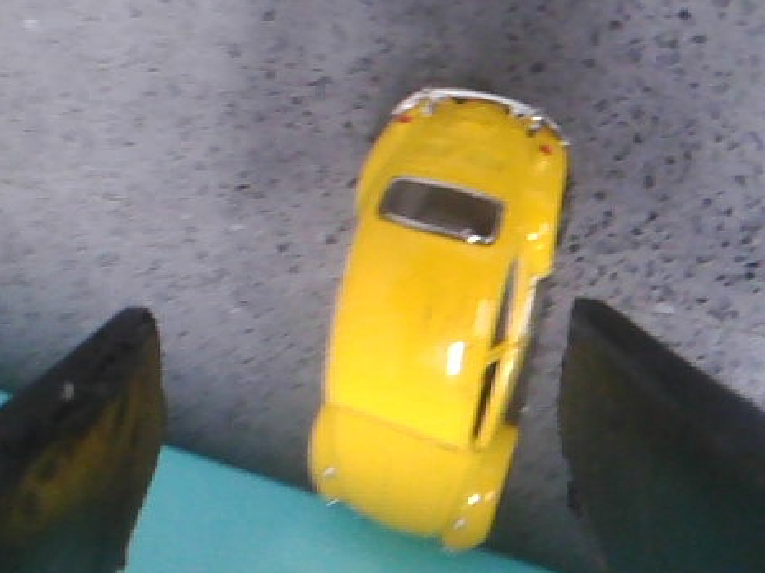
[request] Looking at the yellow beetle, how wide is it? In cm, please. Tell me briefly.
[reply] That'd be about 4.1 cm.
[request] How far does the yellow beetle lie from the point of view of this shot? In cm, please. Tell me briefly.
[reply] Close to 16.3 cm.
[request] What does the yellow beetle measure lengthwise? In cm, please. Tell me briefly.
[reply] About 9.9 cm, I think.
